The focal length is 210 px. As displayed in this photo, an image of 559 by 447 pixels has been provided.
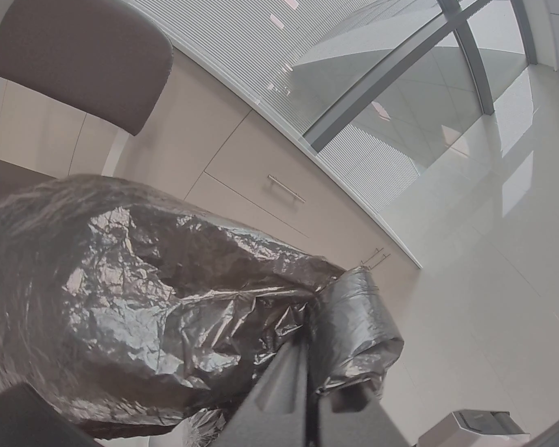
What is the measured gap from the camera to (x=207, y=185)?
61.5 centimetres

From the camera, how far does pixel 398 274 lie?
3.583 ft

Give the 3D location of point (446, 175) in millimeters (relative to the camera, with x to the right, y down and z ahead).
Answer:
(1163, -341, 1179)

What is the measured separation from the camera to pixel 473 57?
800 mm

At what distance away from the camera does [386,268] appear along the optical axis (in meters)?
1.020

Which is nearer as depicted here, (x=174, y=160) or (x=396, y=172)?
(x=174, y=160)

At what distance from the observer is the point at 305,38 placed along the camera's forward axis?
81.3 centimetres

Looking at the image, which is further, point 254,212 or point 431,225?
point 431,225

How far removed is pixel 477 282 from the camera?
2.574 ft

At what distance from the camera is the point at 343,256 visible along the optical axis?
0.898 metres

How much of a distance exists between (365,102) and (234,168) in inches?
29.88

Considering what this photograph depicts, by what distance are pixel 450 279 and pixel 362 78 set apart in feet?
3.956

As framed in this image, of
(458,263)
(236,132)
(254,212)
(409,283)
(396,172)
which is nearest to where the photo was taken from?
(236,132)

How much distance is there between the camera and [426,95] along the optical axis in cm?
98.4

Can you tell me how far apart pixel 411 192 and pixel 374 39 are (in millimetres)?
1054

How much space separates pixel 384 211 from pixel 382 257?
659 mm

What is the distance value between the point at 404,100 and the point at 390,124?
17.5 centimetres

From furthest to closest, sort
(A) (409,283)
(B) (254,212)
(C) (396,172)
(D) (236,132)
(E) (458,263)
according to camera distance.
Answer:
(C) (396,172) → (A) (409,283) → (E) (458,263) → (B) (254,212) → (D) (236,132)

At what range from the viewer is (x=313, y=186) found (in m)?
0.664

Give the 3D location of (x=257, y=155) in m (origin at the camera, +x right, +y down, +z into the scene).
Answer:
(-0.063, -0.190, 0.580)

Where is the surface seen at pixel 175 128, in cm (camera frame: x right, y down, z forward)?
(-27.8, -24.6, 50.1)

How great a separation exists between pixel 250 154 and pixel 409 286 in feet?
3.802
